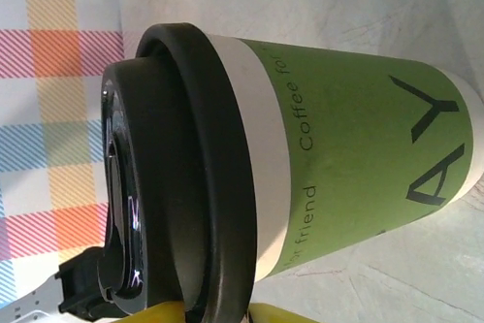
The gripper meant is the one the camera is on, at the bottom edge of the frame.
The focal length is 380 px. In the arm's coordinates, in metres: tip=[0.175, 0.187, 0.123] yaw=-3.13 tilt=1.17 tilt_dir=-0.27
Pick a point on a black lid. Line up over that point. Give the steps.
Black lid: at (181, 232)
Spot straight below the gripper: (215, 321)
Gap right in the image ≈ 0.000 m
Gap up in the image ≈ 0.024 m
Image right, in the arm's axes = (cos(yaw), sin(yaw)) = (cos(-3.13), sin(-3.13)) = (-1.000, -0.012)
Image up, in the arm's axes = (-sin(yaw), cos(yaw)) = (0.012, -1.000)
Move = gap right × image right + gap up × image up = 0.000 × (-1.000, -0.012) + 0.024 × (0.012, -1.000) = (0.000, -0.024) m
Goal = tip + move = (0.175, 0.187) + (0.000, -0.024) = (0.175, 0.163) m
Distance to move = √(0.000² + (-0.024)²) = 0.024 m
Lined up before moving (within 0.02 m)? 0.024 ≥ 0.02, so no
